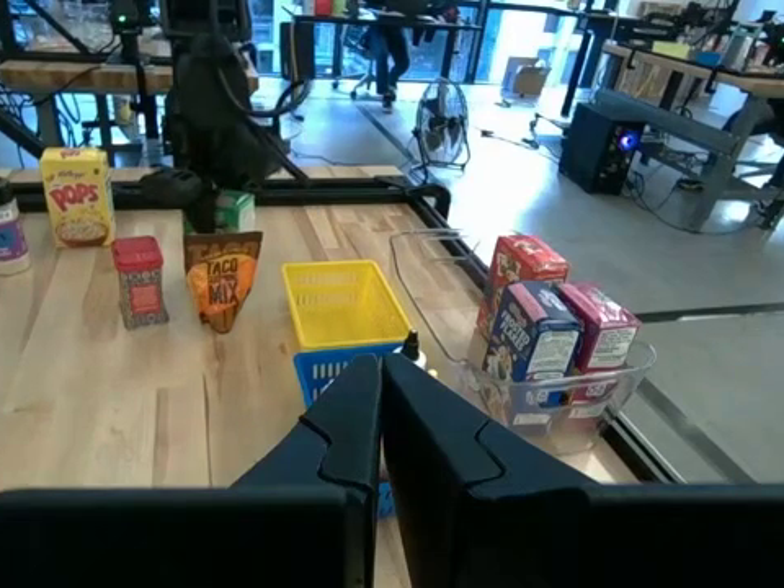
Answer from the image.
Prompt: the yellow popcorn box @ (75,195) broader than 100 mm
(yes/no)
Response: no

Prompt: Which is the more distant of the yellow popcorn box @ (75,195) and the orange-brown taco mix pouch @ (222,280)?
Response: The yellow popcorn box, it's more distant.

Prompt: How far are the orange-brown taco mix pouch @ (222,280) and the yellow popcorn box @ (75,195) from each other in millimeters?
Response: That's roughly 265 mm.

